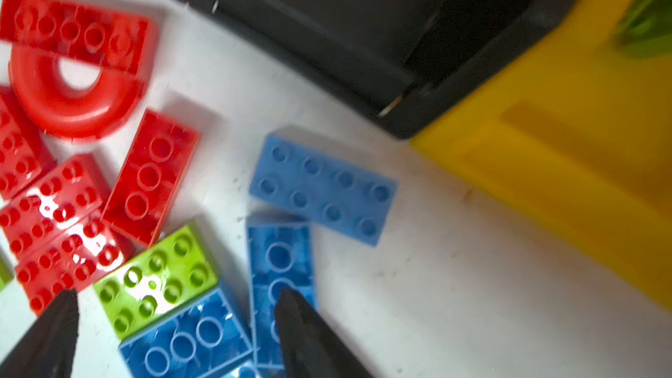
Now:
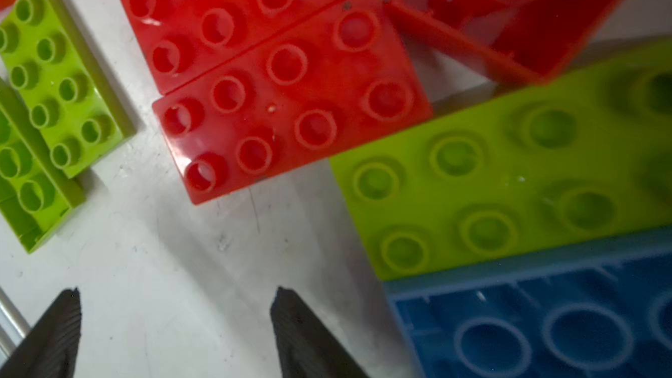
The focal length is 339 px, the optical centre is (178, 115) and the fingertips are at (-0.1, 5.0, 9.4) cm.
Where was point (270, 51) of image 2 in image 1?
[63, 238]
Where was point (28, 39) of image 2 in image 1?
out of view
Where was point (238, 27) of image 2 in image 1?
[49, 228]
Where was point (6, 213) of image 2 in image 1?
out of view
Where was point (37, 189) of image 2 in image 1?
out of view
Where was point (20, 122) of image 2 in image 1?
out of view
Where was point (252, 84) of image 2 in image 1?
[57, 253]
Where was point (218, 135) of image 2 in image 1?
[45, 280]
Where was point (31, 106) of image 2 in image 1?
out of view
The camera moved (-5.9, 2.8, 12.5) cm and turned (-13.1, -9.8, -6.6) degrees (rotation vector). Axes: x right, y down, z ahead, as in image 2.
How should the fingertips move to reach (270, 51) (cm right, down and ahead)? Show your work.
Match in image 1: (63, 238)
Lens distortion: small
With the camera's turn undone = (63, 238) rotated by (13.1, 9.8, 6.6) degrees = (121, 143)
Shift in x = 121 - 270 = -149 px
Pixels from centre = 121 - 178 = -57 px
Depth = (focal length · move right - pixels from centre · move ahead) / shift = (339 · (-5.9) - (-57) · 12.5) / (-149) = (-2000.1 - (-712.5)) / (-149) = -1287.6 / (-149) = 8.6 cm
Right of the camera = (x - centre x) · depth / focal length = (270 - 178) · 8.6 / 339 = 2.3 cm
Down from the camera = (y - centre y) · depth / focal length = (51 - 115) · 8.6 / 339 = -1.6 cm
Offset = (right, down, depth) - fingertips = (2.3, -1.6, 8.6) - (-0.1, 5.0, 9.4) = (2.4, -6.6, -0.8) cm
Is that point where the fingertips would close? no
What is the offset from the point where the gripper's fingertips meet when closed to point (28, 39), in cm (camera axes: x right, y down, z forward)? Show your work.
Match in image 1: out of view, so can't triangulate
Estimated depth ≈ 12.7 cm
Right of the camera = (x - centre x) · depth / focal length = (28 - 178) · 12.7 / 339 = -5.6 cm
Down from the camera = (y - centre y) · depth / focal length = (39 - 115) · 12.7 / 339 = -2.8 cm
Offset = (right, down, depth) - fingertips = (-5.6, -2.8, 12.7) - (-0.1, 5.0, 9.4) = (-5.5, -7.8, 3.3) cm
Is that point where the fingertips would close? no
